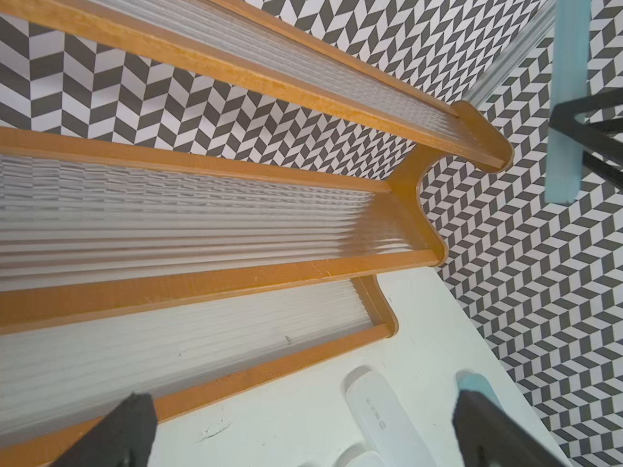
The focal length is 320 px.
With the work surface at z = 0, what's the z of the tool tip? 26.4 cm.
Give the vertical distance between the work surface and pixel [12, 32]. 14.8 cm.
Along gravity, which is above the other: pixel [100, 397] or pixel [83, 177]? Pixel [83, 177].
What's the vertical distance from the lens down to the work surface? 35.4 cm.
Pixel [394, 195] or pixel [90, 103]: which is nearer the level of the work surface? Pixel [90, 103].
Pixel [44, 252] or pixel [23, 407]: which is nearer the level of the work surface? Pixel [23, 407].
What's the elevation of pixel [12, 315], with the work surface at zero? 15.1 cm.
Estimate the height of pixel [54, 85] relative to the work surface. 10.7 cm.
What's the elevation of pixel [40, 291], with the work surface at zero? 15.1 cm.
